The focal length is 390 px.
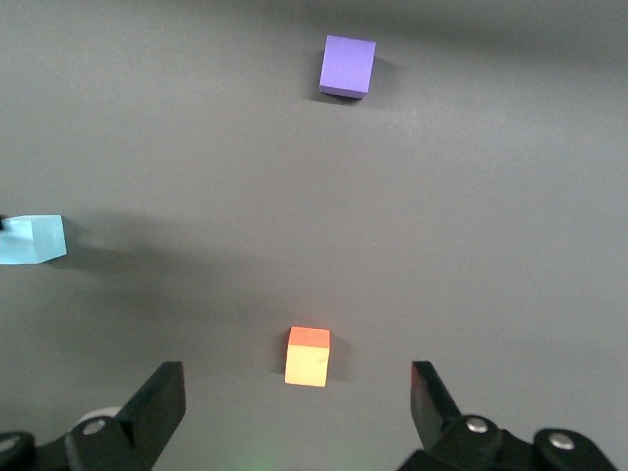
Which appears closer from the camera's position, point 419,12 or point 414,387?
point 414,387

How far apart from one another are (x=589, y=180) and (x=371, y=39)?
371 millimetres

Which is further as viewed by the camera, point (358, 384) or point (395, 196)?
point (358, 384)

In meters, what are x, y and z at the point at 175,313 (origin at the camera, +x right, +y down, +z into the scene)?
(-0.220, 0.124, 0.613)

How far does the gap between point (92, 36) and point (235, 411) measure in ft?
2.00

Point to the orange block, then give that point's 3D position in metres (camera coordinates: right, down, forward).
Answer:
[308, 356], at (-0.008, 0.174, 0.555)

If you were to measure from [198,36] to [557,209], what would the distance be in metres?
0.57

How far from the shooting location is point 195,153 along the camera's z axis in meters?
0.56

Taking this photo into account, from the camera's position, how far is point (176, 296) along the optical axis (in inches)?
23.92

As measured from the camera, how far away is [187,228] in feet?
1.92

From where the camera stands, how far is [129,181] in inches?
22.59

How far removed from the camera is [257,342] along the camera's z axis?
0.62 meters

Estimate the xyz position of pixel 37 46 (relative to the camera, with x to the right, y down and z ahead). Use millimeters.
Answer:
(-387, -264, 540)

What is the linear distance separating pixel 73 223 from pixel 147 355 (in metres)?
0.24

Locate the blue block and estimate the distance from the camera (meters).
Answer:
(31, 241), 0.536 meters

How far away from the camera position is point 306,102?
1.783 feet

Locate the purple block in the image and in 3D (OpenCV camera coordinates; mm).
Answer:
(348, 67), at (43, -208, 478)

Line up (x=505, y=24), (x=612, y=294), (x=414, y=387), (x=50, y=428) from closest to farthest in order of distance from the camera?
(x=414, y=387) → (x=505, y=24) → (x=612, y=294) → (x=50, y=428)

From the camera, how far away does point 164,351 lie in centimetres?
62.7

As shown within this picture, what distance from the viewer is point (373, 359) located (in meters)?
0.62
